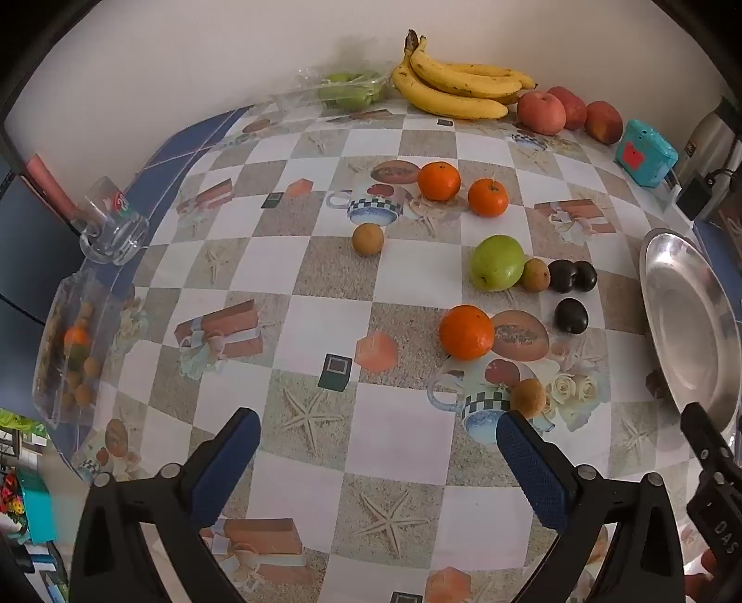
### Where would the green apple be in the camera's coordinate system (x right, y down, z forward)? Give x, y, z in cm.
(8.4, -4.4, 18.0)

